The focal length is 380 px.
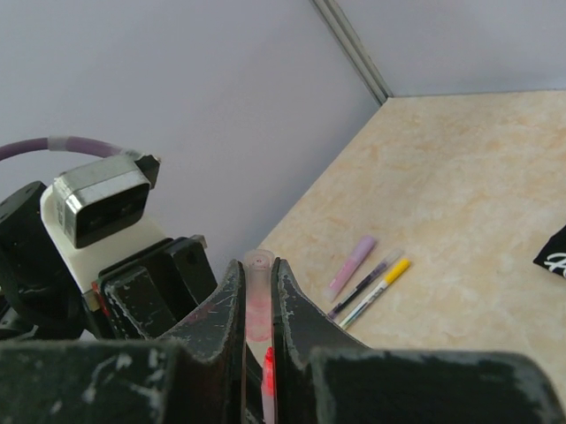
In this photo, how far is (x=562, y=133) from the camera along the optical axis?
1.672 feet

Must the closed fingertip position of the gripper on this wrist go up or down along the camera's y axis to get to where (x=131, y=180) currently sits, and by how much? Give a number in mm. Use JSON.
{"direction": "up", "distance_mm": 37}

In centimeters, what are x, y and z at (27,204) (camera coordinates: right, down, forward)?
(-17.0, -0.5, 24.9)

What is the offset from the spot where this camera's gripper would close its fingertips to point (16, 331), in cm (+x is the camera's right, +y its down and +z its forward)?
(-19.7, 7.1, 13.7)

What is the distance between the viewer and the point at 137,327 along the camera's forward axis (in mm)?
194

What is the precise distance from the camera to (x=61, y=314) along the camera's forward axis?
28.7cm

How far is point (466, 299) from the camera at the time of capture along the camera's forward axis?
44.0 centimetres

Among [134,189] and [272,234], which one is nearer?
[134,189]

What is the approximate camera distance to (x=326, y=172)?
0.830 m

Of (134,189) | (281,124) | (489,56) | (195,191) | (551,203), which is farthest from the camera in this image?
(281,124)

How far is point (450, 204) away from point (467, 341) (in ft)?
0.688

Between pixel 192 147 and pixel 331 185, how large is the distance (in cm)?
28.9

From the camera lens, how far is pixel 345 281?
1.874ft

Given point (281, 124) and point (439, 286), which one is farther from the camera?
point (281, 124)

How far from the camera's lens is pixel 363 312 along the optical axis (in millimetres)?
520

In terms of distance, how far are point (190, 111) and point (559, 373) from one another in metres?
0.674

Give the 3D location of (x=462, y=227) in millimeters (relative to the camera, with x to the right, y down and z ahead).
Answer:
(238, 21, 510)

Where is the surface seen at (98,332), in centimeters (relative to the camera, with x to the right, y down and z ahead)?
(-10.3, 6.8, 21.0)

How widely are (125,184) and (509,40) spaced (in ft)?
2.047

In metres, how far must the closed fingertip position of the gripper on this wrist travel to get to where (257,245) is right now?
0.717

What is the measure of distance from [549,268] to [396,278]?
0.180m

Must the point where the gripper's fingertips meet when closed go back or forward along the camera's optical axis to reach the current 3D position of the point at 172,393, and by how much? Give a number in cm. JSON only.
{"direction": "back", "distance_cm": 11.7}

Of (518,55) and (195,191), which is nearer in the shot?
(518,55)

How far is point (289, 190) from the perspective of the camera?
34.19 inches

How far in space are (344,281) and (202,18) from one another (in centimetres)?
54.4

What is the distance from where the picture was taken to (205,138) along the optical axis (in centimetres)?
76.3

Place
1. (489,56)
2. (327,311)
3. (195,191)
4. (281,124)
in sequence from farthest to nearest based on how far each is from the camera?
1. (281,124)
2. (195,191)
3. (489,56)
4. (327,311)
